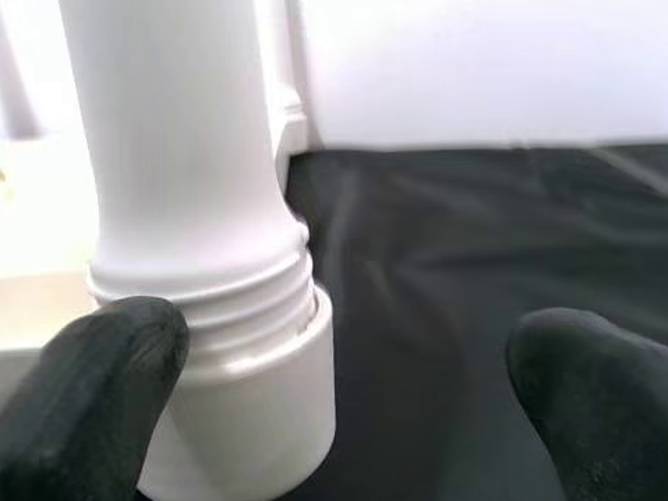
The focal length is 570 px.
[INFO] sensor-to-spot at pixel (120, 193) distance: 4 inches
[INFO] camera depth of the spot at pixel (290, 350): 5 inches
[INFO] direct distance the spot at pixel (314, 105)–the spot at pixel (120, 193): 22 inches
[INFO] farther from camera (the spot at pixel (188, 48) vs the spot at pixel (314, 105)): the spot at pixel (314, 105)
